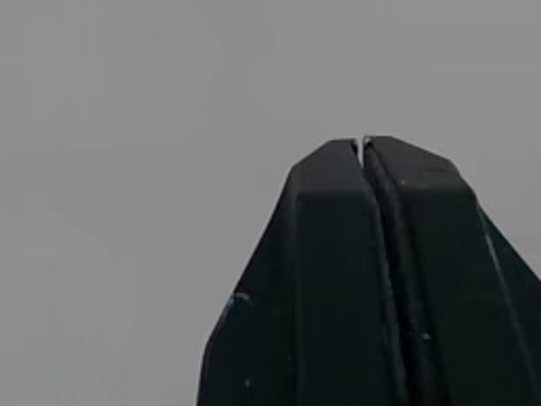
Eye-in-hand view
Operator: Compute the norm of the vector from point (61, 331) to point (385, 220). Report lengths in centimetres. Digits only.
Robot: 8.4
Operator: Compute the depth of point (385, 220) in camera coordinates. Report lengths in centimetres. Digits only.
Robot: 7.4
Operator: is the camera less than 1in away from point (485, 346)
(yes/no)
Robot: no
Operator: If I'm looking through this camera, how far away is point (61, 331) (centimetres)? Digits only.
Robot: 14.2
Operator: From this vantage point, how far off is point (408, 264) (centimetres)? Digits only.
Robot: 6.9
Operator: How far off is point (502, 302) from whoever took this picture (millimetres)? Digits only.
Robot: 67
